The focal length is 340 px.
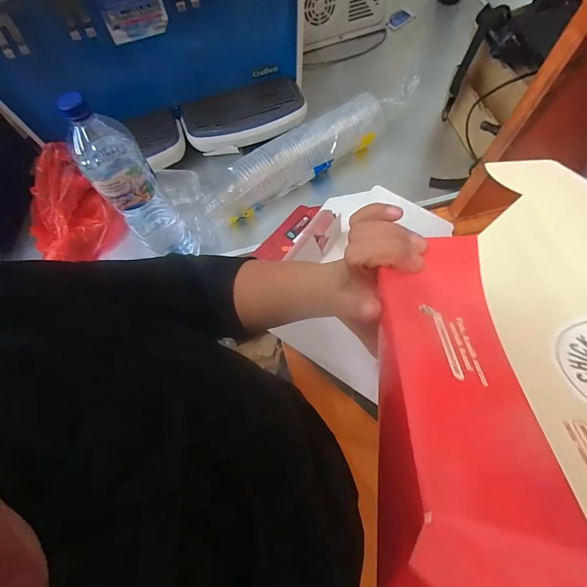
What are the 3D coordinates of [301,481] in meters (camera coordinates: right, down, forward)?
(0.010, 0.231, 0.414)

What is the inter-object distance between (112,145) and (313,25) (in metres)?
0.64

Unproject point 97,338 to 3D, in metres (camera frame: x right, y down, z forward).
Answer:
(-0.208, 0.048, 0.357)

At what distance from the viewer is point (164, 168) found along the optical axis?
2.256ft

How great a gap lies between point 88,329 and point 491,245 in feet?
1.22

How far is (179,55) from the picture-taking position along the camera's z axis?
620 mm

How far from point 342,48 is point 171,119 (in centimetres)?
50.3

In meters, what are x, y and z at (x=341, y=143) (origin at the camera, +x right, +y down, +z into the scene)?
(0.097, -0.308, 0.687)

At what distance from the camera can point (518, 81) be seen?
548 millimetres

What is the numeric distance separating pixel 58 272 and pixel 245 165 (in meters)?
0.41

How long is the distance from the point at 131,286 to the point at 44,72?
461mm

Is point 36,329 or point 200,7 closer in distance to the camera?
point 36,329

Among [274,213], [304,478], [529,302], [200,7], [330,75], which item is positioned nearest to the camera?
[529,302]

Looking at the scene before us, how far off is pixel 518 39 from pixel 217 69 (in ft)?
1.71

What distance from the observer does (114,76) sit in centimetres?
62.1

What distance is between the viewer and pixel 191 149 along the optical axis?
2.344ft

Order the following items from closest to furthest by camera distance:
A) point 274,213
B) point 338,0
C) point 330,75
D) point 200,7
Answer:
point 200,7
point 274,213
point 338,0
point 330,75

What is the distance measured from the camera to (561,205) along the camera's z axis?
0.21 metres

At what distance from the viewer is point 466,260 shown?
20.6 cm

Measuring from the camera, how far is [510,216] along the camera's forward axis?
0.21 metres

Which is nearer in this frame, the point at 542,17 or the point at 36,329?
the point at 36,329

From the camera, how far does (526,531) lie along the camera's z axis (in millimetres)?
104

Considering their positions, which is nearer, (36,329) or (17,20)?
(36,329)
